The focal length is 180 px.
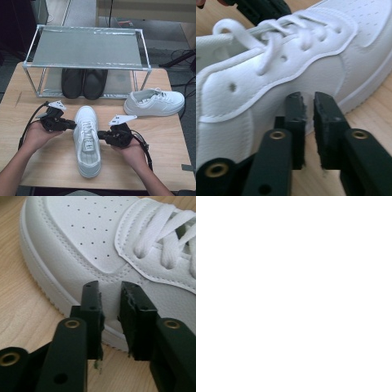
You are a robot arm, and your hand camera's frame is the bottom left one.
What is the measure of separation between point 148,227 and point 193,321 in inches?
2.33

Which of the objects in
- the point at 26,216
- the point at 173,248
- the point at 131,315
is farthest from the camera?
the point at 26,216

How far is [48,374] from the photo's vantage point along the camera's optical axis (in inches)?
1.92

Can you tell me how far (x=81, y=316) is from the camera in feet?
0.236

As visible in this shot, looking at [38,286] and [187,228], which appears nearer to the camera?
[187,228]

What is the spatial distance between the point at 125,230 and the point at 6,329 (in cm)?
10.7

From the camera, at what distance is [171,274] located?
9.9cm

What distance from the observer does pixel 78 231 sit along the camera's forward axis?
0.111 m

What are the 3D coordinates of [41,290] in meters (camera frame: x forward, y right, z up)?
(0.140, -0.044, 0.003)

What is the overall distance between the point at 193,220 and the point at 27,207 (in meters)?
0.108

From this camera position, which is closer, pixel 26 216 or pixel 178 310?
pixel 178 310

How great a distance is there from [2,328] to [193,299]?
126mm

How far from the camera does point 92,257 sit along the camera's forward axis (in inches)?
4.26

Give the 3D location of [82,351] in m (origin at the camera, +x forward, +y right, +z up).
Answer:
(0.056, -0.005, -0.018)

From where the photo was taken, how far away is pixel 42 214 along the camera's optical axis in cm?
11.4

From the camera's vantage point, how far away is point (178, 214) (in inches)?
4.36

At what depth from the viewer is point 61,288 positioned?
4.78 inches

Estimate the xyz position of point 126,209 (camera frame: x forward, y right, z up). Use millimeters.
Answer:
(114, 18, 53)

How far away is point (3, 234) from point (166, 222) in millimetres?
132

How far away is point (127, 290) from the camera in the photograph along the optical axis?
0.087 metres

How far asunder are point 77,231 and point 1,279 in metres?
0.076

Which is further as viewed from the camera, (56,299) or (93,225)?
(56,299)

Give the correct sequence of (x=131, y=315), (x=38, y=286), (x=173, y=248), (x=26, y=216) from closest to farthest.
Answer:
(x=131, y=315)
(x=173, y=248)
(x=26, y=216)
(x=38, y=286)
